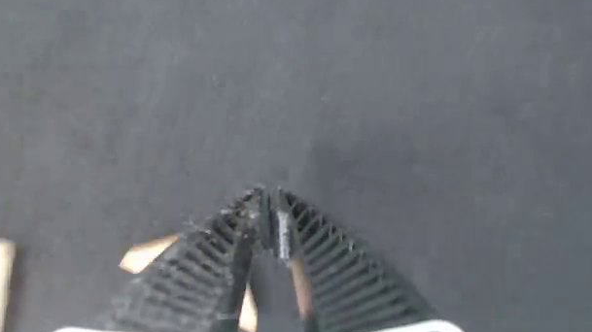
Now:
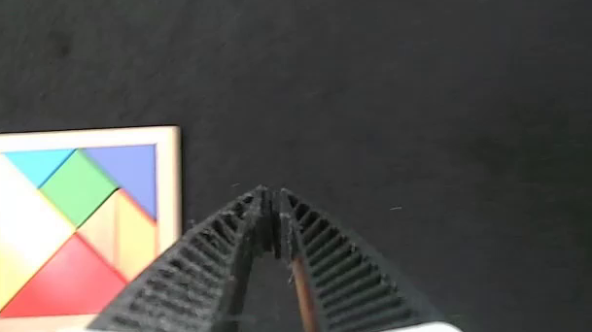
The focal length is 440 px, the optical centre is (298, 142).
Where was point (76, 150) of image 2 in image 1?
out of view
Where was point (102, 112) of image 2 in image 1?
out of view
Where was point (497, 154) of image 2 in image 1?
out of view
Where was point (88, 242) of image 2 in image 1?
out of view
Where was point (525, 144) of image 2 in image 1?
out of view
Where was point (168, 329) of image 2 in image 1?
on the gripper
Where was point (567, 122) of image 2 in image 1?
out of view
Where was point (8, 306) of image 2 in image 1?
out of view
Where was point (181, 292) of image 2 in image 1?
on the gripper
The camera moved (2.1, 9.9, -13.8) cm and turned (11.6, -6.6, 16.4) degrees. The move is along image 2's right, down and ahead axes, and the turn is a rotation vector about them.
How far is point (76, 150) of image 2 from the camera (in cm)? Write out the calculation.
Same point in image 1: out of view, so can't triangulate
Estimated depth ≈ 27.9 cm
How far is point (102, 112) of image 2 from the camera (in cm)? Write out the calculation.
Same point in image 1: out of view, so can't triangulate
Estimated depth ≈ 28.1 cm
